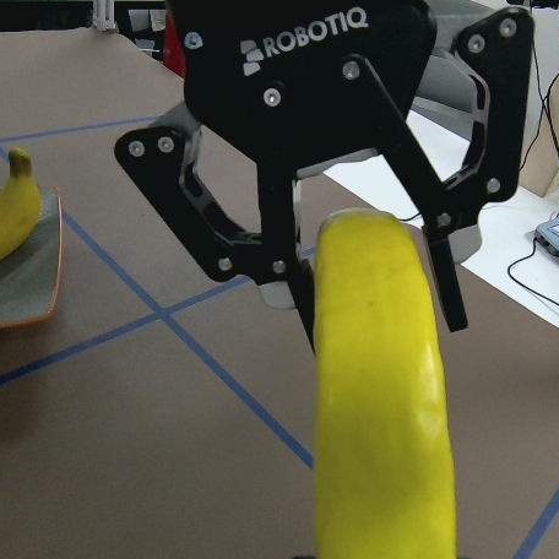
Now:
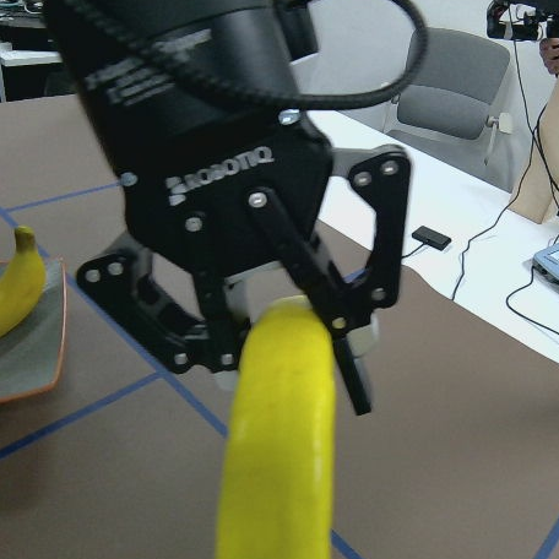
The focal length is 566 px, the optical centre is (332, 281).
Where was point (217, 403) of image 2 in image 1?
[218, 348]
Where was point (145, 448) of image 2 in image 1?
[143, 388]
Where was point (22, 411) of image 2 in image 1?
[13, 343]
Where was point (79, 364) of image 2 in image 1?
[73, 300]
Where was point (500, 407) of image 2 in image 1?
[506, 369]
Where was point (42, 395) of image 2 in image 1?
[34, 328]
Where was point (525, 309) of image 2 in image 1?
[526, 279]
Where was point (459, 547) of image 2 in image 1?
[464, 503]
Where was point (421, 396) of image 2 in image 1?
hidden
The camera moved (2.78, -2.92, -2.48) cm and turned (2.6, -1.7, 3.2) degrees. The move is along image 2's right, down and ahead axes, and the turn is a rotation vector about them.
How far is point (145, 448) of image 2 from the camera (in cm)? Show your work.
Same point in image 1: (143, 388)
Lens distortion: small
Corrected for the turn = (143, 388) rotated by (-2.6, 1.7, -3.2) degrees = (167, 424)
Parallax in y = 424 - 448 = -24 px
Pixels from centre = 424 - 281 = 143 px
Depth = (focal length * move down - pixels from centre * move ahead) / parallax = (566 * (-2.92) - 143 * (-2.48)) / (-24) = (-1652.72 - (-354.64)) / (-24) = -1298.08 / (-24) = 54.1 cm
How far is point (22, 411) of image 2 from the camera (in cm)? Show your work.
Same point in image 1: (13, 343)
Lens distortion: small
Corrected for the turn = (13, 343) rotated by (-2.6, 1.7, -3.2) degrees = (37, 385)
Parallax in y = 385 - 411 = -26 px
Pixels from centre = 385 - 281 = 104 px
Depth = (focal length * move down - pixels from centre * move ahead) / parallax = (566 * (-2.92) - 104 * (-2.48)) / (-26) = (-1652.72 - (-257.92)) / (-26) = -1394.8 / (-26) = 53.6 cm
